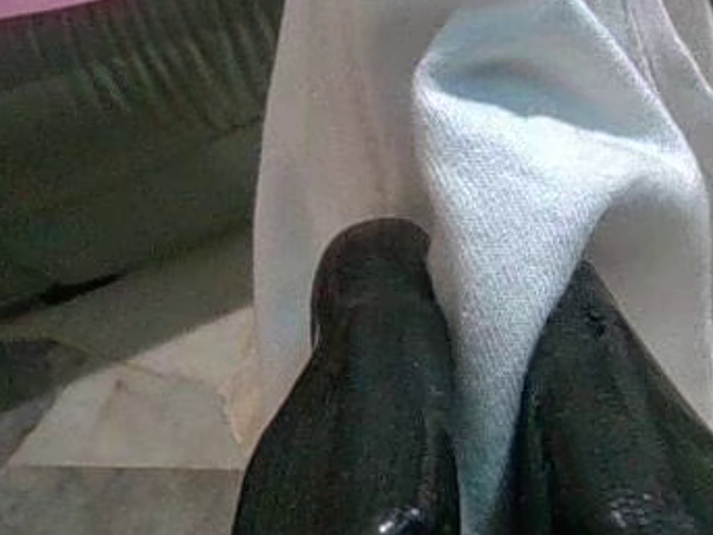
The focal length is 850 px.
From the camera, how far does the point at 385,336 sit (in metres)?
0.065

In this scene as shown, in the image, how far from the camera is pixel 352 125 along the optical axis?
0.312ft

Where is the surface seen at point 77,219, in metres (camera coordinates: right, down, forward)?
(-0.287, -0.050, 0.875)

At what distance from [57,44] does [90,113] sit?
7.1 centimetres

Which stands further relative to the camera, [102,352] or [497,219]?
[102,352]

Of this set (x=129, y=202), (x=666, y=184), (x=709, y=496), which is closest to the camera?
(x=709, y=496)

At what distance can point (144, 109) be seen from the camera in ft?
2.543

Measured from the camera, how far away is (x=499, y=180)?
0.072 m

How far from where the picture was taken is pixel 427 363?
0.064 metres

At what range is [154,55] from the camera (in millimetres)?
741

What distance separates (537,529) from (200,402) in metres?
0.885

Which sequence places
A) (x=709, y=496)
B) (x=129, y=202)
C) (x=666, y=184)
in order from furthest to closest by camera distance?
1. (x=129, y=202)
2. (x=666, y=184)
3. (x=709, y=496)

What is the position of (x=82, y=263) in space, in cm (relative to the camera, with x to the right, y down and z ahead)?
(-30.4, -0.5, 94.3)

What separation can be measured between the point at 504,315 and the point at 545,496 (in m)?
0.015

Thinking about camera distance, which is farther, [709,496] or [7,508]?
[7,508]

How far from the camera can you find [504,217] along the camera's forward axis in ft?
0.231

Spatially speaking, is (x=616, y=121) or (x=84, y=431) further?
(x=84, y=431)

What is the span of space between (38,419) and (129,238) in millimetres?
234

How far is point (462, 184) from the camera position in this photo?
0.235 ft

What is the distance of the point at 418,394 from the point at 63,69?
0.741 metres

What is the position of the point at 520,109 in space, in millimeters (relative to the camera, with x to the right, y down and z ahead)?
(16, -16, 82)

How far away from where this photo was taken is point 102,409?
3.118ft

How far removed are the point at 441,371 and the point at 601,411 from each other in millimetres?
12
